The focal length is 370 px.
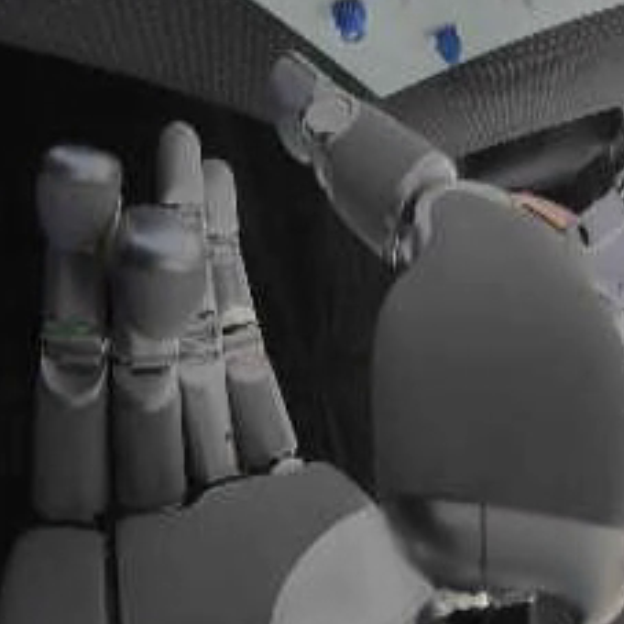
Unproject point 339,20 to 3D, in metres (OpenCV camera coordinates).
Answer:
(0.018, -0.145, 0.201)

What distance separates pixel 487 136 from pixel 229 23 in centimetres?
54.7

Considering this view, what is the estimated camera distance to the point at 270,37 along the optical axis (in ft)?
0.761

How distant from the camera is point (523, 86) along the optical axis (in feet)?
1.289

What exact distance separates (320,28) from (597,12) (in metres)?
0.262

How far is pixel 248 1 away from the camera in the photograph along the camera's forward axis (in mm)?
191

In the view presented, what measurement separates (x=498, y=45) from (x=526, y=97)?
0.656ft

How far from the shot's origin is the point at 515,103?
448mm

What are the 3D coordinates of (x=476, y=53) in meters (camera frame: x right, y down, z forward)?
(0.160, -0.193, 0.297)

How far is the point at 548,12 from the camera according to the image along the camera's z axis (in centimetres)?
23.1

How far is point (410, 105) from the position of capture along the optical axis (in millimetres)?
413

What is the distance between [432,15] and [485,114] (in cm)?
30.2

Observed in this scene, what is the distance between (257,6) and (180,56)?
0.067 metres

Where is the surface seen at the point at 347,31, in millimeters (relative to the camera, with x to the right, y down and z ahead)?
(23, -139, 203)

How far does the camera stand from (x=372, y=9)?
21.7cm

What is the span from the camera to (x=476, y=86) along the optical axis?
14.85 inches

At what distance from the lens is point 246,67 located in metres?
0.263

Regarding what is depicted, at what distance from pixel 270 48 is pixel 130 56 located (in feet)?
0.340

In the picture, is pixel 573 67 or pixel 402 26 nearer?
pixel 402 26
